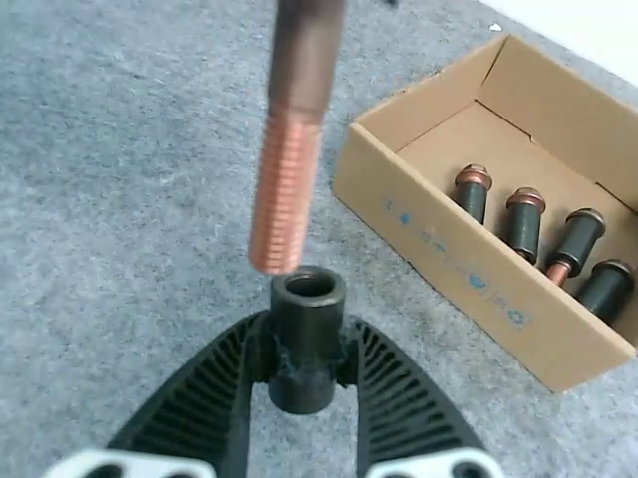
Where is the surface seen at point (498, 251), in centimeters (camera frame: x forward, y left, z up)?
(18.7, -7.0, -0.5)

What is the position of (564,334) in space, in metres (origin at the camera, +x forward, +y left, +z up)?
(0.185, -0.096, -0.039)

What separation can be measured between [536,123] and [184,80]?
0.758 feet

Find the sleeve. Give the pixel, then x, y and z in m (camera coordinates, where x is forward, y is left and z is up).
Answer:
(305, 344), at (0.112, 0.006, -0.026)

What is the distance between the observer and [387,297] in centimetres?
22.1

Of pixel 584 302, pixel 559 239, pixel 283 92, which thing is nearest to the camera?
pixel 283 92

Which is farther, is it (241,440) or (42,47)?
(42,47)

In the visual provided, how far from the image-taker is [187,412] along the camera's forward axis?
0.087 meters

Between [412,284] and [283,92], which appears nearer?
[283,92]

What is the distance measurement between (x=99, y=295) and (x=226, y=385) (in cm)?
12.6

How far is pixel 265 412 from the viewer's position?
0.181 m

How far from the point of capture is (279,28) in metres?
0.065

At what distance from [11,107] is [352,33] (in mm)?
234

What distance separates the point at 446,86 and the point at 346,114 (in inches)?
2.53

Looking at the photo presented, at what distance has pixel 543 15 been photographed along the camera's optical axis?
0.391 m

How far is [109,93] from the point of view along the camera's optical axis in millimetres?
267

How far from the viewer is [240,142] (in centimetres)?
26.3

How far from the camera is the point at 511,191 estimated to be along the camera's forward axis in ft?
0.904
